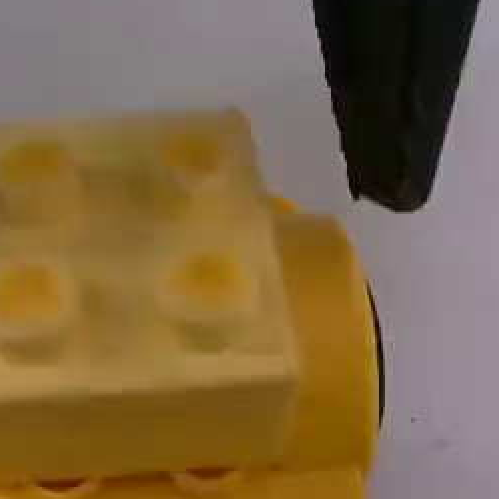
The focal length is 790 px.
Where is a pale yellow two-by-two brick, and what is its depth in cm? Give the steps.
Location: (125, 245)
Edges: (104, 119), (131, 472)
Size in pixels = √((131 − 104)² + (472 − 119)²) = 354 px
Physical size ≈ 3.9 cm
Distance from the camera = focal length × physical size / size in pixels = 790 × 3.9 / 354 = 8.7 cm
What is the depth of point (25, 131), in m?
0.089
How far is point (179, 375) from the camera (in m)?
0.074
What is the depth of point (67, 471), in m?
0.085
